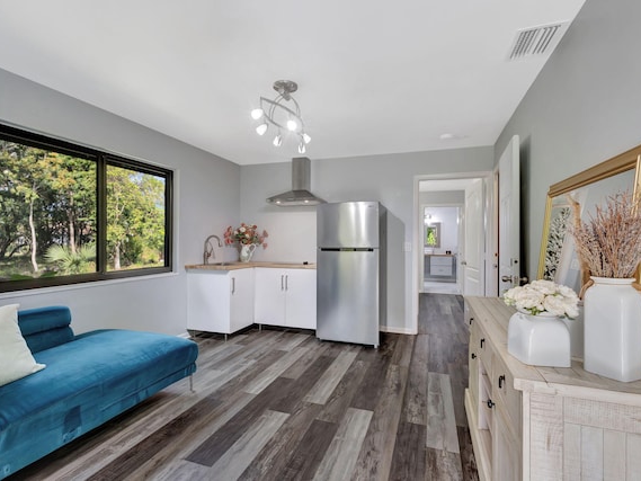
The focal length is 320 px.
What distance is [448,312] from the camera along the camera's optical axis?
5572mm

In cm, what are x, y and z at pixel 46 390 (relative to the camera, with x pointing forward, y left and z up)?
(160, 141, -77)

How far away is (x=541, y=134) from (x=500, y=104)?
737 millimetres

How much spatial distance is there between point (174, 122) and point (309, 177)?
6.24 ft

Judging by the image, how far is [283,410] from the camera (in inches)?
90.7

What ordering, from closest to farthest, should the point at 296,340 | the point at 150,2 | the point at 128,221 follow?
the point at 150,2
the point at 128,221
the point at 296,340

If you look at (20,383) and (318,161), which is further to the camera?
(318,161)

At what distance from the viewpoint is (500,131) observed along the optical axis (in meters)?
3.45

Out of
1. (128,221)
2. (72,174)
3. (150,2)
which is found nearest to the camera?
(150,2)

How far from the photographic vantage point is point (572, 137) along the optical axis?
1.74 meters

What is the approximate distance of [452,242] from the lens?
10.1 m

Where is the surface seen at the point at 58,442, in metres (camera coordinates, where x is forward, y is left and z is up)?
(1.62, 1.37, -1.05)

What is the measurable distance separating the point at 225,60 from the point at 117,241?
2181 millimetres

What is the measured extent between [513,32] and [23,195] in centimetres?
352

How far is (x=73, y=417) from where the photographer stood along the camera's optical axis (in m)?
1.68

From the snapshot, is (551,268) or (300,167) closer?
(551,268)

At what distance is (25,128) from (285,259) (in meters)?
3.21

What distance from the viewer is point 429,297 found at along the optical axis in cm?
694

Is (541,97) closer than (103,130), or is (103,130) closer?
(541,97)

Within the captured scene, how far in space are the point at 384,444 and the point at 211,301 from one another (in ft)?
8.56

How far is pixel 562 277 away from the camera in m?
1.72

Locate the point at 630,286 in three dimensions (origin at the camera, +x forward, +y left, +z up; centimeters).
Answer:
(100, -93, -14)

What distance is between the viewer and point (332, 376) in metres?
2.91
